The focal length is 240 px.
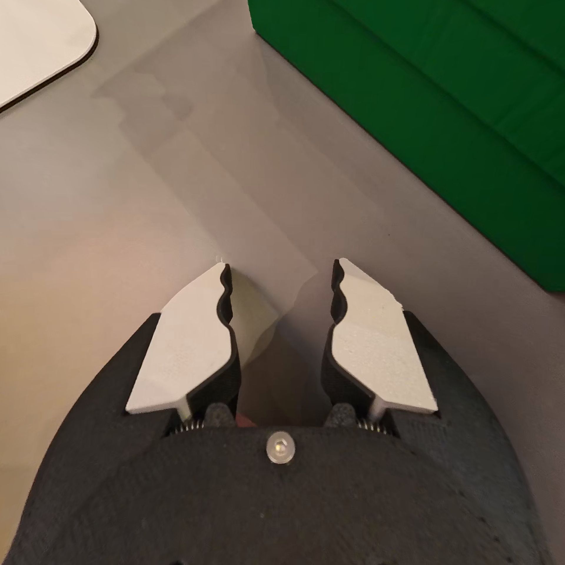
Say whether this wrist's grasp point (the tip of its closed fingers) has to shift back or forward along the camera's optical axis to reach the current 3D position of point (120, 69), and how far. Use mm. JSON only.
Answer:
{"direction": "forward", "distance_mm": 30}

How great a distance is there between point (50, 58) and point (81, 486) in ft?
0.888

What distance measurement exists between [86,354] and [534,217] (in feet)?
0.801

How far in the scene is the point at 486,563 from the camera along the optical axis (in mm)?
36

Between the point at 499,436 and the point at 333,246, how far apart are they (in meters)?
0.110

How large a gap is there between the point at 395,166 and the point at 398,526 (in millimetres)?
172

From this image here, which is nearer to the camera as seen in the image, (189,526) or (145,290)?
(189,526)

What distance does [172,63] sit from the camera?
0.173m

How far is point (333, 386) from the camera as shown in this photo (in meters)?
0.072

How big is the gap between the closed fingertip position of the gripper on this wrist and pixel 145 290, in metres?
0.085

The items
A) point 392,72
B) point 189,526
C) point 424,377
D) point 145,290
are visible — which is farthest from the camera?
point 145,290

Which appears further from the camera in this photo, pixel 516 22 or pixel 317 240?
pixel 317 240

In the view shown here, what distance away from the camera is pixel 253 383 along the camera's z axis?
13.3cm

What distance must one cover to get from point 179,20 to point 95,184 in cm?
14.3

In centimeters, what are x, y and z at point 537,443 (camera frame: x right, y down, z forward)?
(13.3, 8.4, 12.3)

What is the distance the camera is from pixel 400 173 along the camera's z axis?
0.154m

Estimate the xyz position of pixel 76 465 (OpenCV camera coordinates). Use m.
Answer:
(-0.043, 0.038, 0.050)

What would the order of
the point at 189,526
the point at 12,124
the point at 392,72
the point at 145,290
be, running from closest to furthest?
the point at 189,526 → the point at 392,72 → the point at 145,290 → the point at 12,124

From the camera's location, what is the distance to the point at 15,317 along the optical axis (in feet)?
0.469

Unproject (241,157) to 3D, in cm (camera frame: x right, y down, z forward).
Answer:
(-2.7, -8.3, 15.9)

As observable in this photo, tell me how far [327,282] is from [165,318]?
0.296ft

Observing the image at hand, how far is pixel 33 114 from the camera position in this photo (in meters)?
0.168

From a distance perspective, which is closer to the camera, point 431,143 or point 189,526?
point 189,526

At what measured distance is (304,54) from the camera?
15.4 centimetres

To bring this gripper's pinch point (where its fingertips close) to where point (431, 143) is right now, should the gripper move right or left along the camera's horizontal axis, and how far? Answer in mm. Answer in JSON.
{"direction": "right", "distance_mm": 79}

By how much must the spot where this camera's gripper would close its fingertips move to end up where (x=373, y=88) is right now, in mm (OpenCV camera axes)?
(50, -97, -12)

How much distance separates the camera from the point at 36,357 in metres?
0.138
